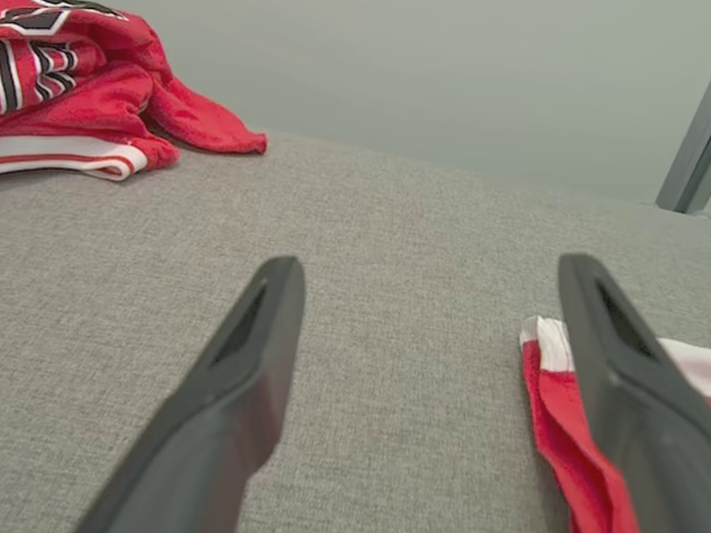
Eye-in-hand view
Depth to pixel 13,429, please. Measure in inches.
That's 8.8 inches.
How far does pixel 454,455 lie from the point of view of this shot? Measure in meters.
Approximately 0.228 meters.
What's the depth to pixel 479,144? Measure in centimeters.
About 69.8 centimeters.
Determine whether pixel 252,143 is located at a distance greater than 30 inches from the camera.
No
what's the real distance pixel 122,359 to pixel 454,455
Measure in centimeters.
Looks like 12.2 centimeters.
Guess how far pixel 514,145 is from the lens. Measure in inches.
The depth is 27.2 inches.
